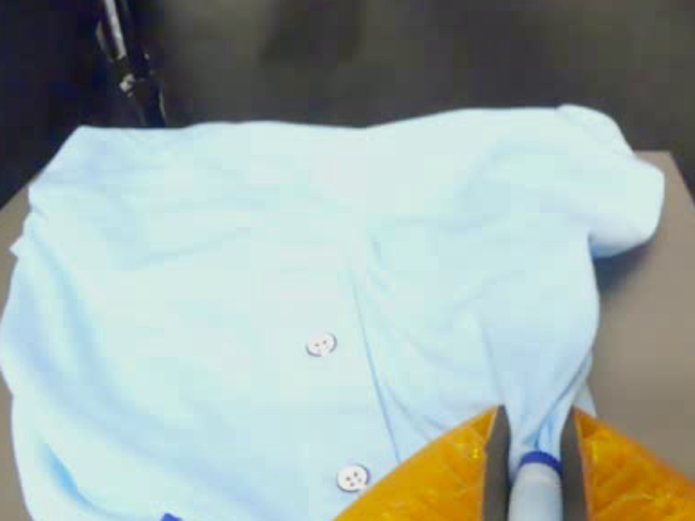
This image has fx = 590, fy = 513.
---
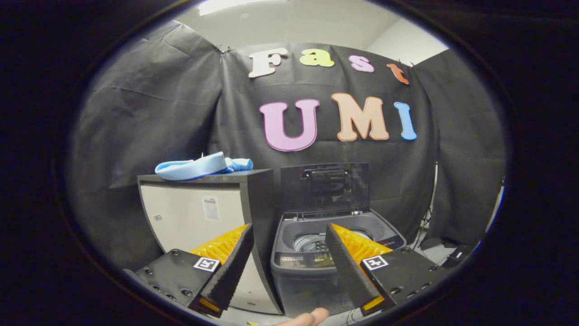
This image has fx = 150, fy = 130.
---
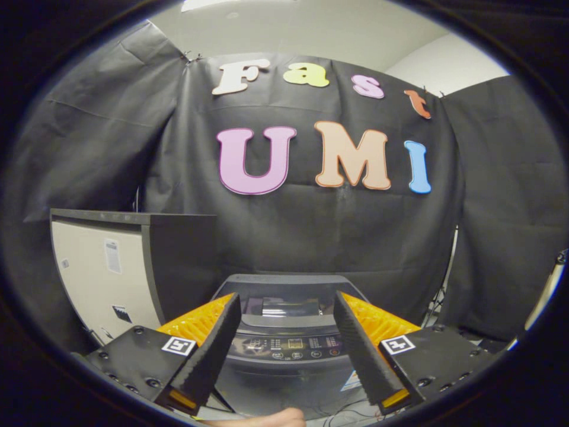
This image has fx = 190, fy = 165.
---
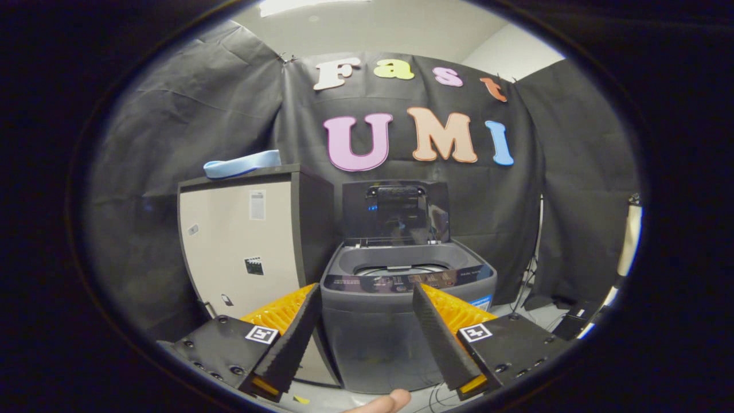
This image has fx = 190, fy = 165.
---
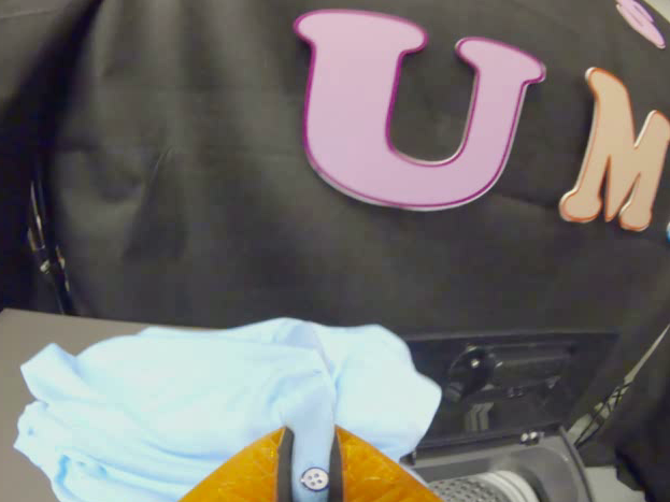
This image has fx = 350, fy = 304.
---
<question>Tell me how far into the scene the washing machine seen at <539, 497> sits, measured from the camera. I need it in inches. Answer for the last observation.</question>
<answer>13.9 inches.</answer>
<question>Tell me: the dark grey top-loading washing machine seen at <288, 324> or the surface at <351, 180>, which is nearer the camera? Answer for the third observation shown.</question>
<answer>The dark grey top-loading washing machine seen at <288, 324>.</answer>
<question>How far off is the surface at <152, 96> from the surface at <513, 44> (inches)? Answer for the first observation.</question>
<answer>12.1 inches.</answer>
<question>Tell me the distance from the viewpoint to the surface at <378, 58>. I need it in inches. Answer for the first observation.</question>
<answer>19.1 inches.</answer>
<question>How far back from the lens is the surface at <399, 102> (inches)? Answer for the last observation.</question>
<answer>15.9 inches.</answer>
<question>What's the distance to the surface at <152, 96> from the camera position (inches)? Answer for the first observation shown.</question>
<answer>18.1 inches.</answer>
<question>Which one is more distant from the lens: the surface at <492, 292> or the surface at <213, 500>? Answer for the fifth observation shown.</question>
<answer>The surface at <492, 292>.</answer>
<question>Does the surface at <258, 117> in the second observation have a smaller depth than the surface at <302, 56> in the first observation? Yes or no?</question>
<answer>No.</answer>
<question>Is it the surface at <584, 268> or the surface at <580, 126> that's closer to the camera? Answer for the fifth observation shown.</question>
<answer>The surface at <580, 126>.</answer>
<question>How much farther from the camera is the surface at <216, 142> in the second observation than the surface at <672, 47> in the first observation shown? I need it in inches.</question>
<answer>12.0 inches.</answer>
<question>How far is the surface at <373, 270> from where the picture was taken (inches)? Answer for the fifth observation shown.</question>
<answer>20.5 inches.</answer>
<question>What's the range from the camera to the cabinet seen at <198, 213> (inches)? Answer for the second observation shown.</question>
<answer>9.8 inches.</answer>
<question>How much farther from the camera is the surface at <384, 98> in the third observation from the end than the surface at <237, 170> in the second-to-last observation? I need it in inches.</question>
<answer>16.8 inches.</answer>
